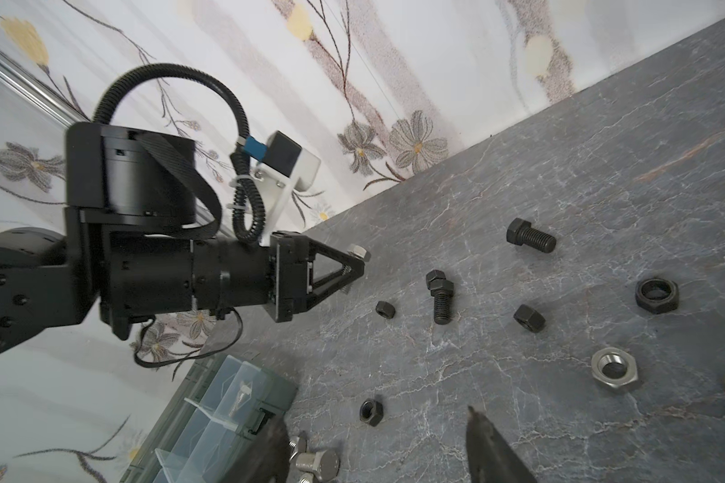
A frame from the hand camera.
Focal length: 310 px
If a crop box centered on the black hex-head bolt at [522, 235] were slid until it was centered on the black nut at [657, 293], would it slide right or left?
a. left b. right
b.
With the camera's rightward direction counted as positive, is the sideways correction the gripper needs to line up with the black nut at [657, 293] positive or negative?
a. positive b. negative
a.
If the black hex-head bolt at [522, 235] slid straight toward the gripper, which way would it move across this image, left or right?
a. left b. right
a.
